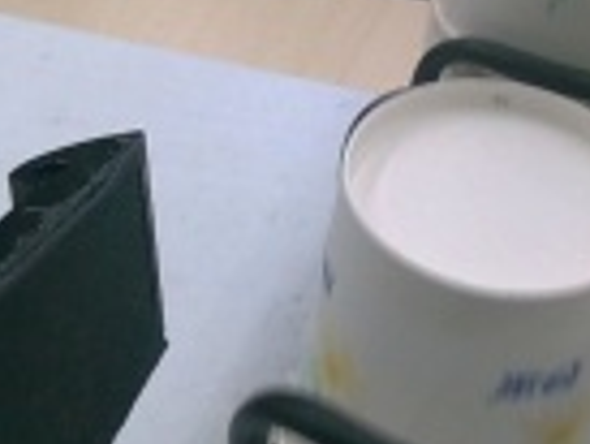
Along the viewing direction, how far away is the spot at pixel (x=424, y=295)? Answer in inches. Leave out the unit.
5.8

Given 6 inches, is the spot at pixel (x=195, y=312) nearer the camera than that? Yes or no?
No.

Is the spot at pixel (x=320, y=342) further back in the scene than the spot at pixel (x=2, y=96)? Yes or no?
No.

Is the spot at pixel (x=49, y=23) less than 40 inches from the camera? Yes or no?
Yes.

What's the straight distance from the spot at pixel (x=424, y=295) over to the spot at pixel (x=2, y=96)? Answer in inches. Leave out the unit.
11.4

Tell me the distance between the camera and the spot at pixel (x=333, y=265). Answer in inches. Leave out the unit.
6.6

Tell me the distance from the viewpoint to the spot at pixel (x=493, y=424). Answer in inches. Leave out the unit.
6.0

